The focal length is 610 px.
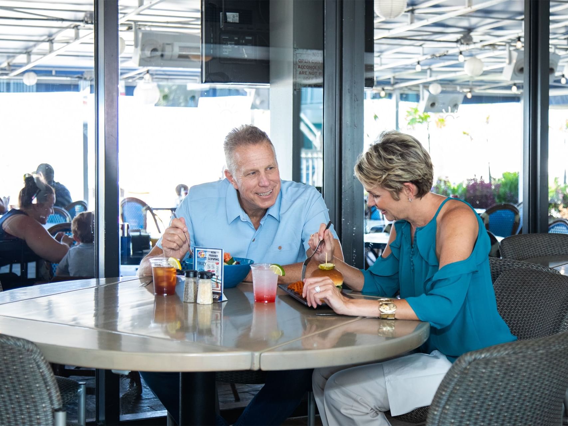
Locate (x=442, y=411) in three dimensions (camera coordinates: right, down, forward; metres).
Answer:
(0.30, 0.38, 1.17)

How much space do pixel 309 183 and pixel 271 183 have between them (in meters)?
0.91

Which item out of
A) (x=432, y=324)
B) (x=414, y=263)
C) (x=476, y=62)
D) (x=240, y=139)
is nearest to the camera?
(x=432, y=324)

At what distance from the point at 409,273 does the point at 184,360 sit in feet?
3.57

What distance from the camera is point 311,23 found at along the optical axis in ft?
10.9

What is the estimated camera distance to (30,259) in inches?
119

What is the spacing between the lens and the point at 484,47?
3889 mm

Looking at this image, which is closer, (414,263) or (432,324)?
(432,324)

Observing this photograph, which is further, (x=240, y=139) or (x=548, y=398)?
(x=240, y=139)

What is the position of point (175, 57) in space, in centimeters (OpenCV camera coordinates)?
(-56, -81, 317)

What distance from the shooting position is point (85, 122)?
303 centimetres

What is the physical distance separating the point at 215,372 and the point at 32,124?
5.77 ft

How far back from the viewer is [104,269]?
9.84 ft

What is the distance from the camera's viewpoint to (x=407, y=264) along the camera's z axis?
2.15 meters

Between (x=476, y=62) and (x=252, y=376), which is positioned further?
(x=476, y=62)

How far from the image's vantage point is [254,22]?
3.30 m

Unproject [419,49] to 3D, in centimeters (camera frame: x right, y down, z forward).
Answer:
(82, -99, 365)

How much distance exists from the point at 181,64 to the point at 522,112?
7.31ft

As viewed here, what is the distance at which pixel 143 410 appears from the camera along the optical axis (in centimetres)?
303

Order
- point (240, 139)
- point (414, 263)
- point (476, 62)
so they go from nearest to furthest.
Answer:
1. point (414, 263)
2. point (240, 139)
3. point (476, 62)

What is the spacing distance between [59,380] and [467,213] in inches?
58.5

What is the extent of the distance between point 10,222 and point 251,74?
1446 mm

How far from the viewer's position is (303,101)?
332 centimetres
